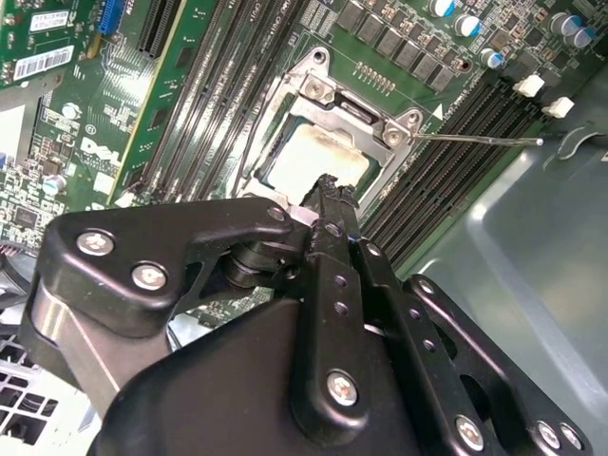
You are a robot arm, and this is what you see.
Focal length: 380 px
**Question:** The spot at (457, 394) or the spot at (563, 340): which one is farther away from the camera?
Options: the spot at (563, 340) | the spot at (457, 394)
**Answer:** the spot at (563, 340)

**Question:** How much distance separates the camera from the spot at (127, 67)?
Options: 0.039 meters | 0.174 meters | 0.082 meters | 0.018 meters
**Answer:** 0.174 meters

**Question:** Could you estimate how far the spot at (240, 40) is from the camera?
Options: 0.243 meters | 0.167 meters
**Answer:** 0.167 meters

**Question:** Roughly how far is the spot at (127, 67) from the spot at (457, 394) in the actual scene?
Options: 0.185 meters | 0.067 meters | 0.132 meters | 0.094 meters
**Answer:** 0.185 meters

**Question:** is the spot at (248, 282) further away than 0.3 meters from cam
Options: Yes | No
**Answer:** No

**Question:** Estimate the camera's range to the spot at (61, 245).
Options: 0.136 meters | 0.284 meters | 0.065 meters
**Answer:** 0.065 meters

